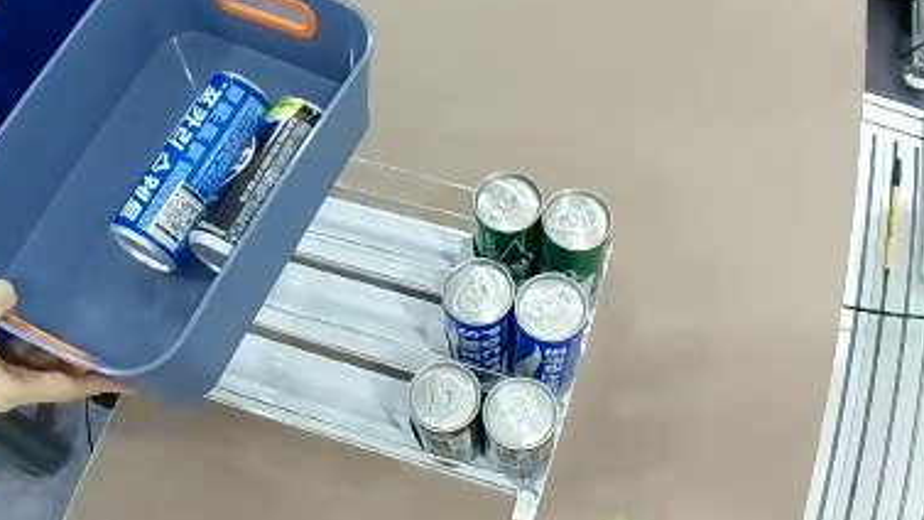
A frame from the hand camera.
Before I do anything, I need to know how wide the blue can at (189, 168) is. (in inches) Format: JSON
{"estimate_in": 1.8}
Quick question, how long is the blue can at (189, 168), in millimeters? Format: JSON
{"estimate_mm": 135}
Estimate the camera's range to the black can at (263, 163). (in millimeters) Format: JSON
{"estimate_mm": 565}
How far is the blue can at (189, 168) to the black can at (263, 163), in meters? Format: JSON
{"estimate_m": 0.048}
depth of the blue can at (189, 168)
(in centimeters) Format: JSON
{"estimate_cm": 54.9}
